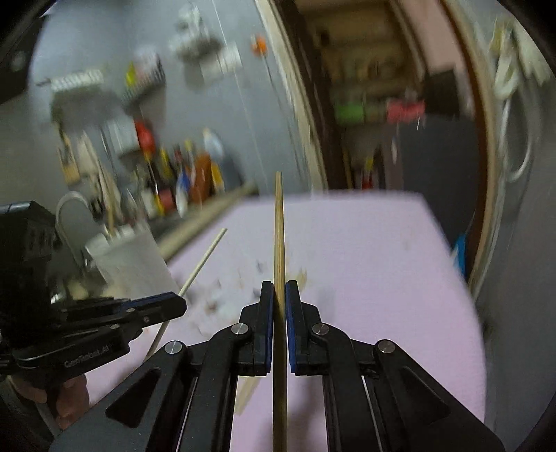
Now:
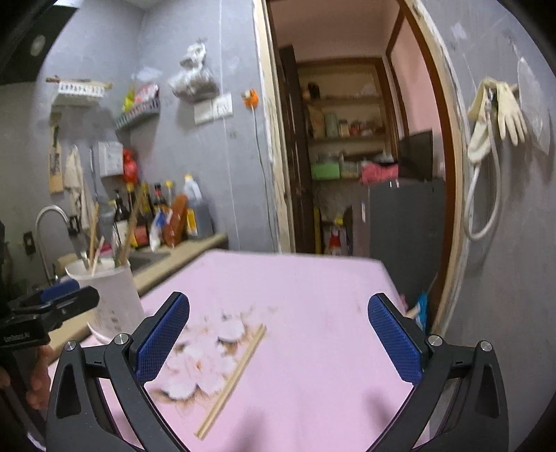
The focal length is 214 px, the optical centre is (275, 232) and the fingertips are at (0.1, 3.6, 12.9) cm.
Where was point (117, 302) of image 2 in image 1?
[139, 268]
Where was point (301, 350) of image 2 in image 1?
[347, 294]
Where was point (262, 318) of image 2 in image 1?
[300, 263]
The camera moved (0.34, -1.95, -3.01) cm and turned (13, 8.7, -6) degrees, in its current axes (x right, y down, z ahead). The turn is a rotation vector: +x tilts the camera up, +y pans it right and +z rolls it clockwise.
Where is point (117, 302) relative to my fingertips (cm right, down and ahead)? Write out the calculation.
In image 1: (139, 268)
Lens distortion: too large to triangulate
Estimated depth ≈ 20.5 cm
Right of the camera ≈ -20.0 cm
Down from the camera ≈ 8.9 cm
Offset = (right, down, depth) - fingertips = (-20.0, 8.9, 20.5) - (0.1, 3.6, 12.9) = (-20.1, 5.3, 7.6) cm
If I closed now, would that point be between the fingertips? no
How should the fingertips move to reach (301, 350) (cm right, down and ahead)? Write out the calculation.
In image 1: (347, 294)
Lens distortion: too large to triangulate
Estimated depth ≈ 23.4 cm
Right of the camera ≈ 3.2 cm
Down from the camera ≈ 14.6 cm
Offset = (right, down, depth) - fingertips = (3.2, 14.6, 23.4) - (0.1, 3.6, 12.9) = (3.1, 11.0, 10.5) cm
If I closed now, would that point be between the fingertips? no
